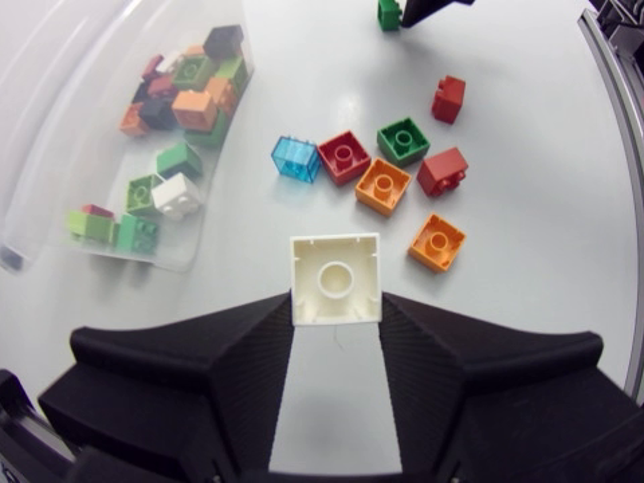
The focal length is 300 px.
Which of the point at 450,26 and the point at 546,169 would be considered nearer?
the point at 546,169

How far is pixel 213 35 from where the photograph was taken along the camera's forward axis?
18.5 cm

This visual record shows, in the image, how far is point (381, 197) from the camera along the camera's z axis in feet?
0.738

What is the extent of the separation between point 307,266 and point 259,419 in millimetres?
54

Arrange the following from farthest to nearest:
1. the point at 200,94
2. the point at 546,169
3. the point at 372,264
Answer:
the point at 546,169, the point at 200,94, the point at 372,264

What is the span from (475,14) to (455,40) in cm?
8.6

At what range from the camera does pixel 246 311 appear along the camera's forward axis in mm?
78

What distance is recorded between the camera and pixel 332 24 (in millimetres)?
294

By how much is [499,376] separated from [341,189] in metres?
0.216

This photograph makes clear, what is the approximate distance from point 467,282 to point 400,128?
136 mm

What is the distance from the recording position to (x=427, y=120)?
0.251 m

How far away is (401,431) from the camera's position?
0.074m

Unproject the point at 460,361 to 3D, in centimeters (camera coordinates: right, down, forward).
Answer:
(2.2, 1.9, 4.2)

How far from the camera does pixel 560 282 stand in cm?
20.5

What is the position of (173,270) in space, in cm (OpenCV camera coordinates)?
(-12.6, 2.6, 23.7)

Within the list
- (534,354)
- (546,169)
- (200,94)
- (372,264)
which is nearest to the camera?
(534,354)

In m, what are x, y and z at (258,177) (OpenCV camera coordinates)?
(-0.055, -0.054, 0.253)

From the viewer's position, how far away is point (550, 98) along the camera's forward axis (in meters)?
0.245

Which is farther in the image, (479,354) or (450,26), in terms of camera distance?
(450,26)

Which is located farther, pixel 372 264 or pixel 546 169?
pixel 546 169

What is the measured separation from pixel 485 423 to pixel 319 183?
226 mm

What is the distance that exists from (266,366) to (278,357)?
1.4 centimetres

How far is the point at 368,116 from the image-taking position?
257 mm
